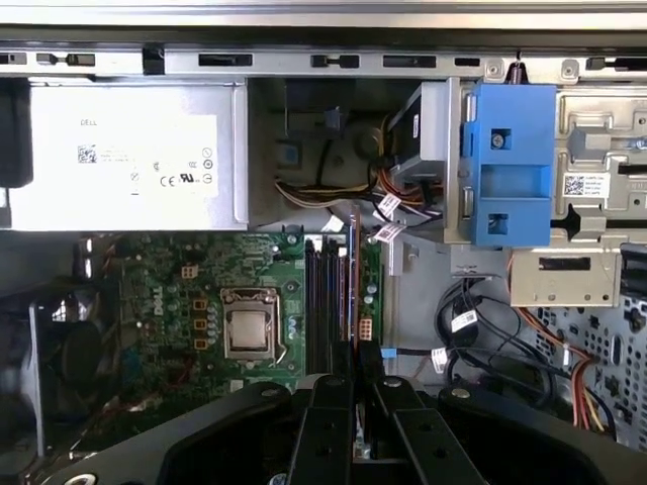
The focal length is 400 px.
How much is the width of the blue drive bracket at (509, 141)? 1.7 inches
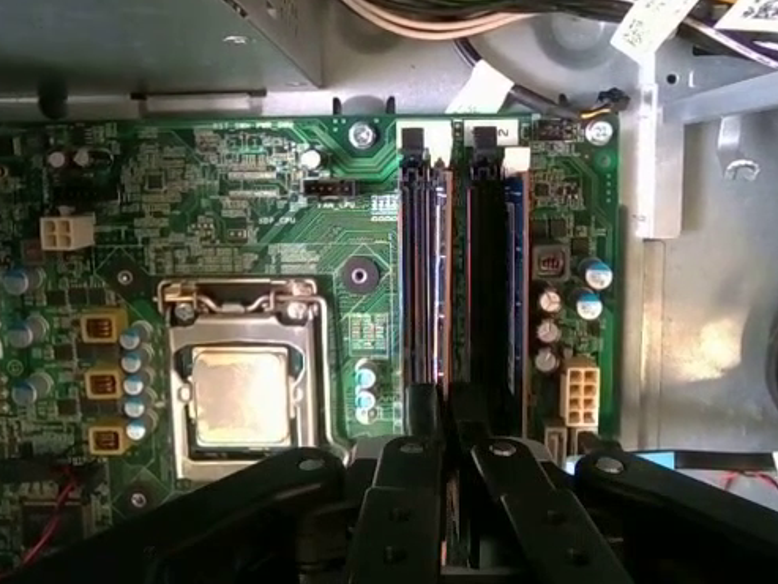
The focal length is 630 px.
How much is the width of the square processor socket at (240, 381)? 1.2 inches
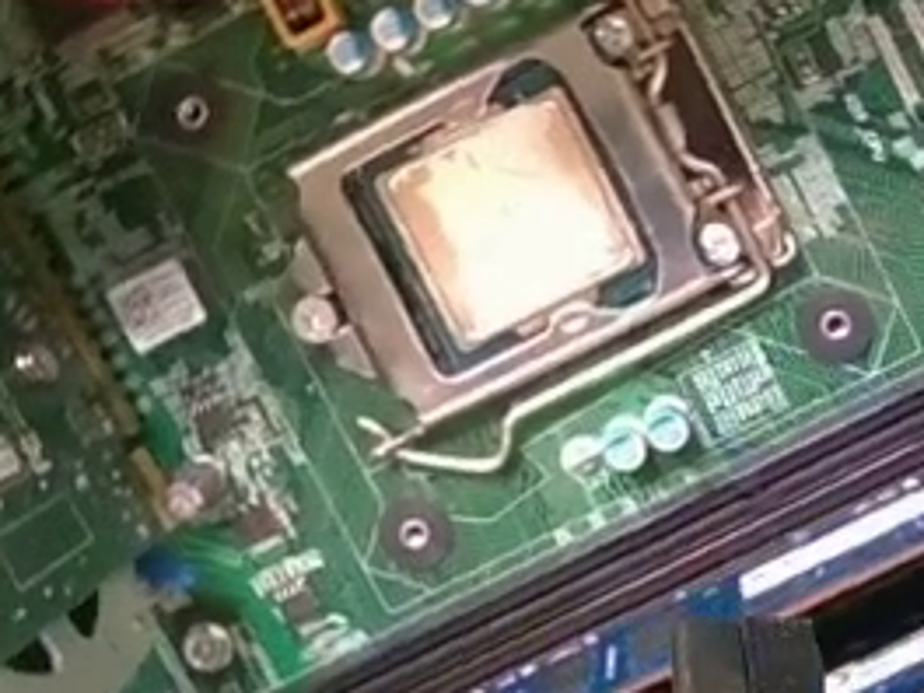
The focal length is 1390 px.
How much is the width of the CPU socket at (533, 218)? 1.9 inches
